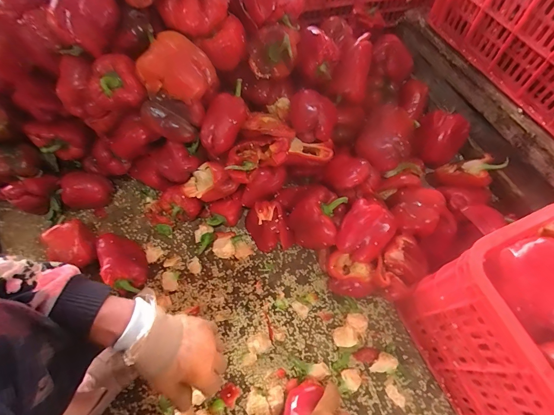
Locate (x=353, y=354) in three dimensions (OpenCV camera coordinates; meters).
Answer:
(0.140, 0.271, 0.583)

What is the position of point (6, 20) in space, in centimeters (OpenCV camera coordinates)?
(-46.6, -32.3, 54.8)

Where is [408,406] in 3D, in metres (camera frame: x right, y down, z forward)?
(0.226, 0.342, 0.547)

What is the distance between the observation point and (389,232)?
0.584 metres

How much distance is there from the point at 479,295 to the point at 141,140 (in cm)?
62.1

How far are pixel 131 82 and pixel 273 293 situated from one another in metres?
0.480

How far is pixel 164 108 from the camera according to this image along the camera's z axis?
579 millimetres

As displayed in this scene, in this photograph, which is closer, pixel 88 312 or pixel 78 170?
pixel 88 312

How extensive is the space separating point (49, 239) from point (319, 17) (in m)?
0.834

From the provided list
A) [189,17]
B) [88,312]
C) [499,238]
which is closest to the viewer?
[88,312]

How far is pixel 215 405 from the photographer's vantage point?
55.0cm

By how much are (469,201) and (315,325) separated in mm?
398

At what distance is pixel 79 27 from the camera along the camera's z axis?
507mm

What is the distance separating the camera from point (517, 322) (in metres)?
0.339

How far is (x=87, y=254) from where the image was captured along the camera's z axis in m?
0.643

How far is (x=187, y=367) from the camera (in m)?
0.353

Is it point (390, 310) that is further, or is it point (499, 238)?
point (390, 310)

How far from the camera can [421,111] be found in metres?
0.782

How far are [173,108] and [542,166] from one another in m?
0.698

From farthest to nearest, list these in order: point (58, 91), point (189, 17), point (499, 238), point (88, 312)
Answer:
1. point (189, 17)
2. point (58, 91)
3. point (499, 238)
4. point (88, 312)

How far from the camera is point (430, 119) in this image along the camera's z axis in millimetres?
731

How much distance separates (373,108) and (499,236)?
45.5 cm

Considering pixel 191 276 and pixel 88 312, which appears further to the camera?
pixel 191 276
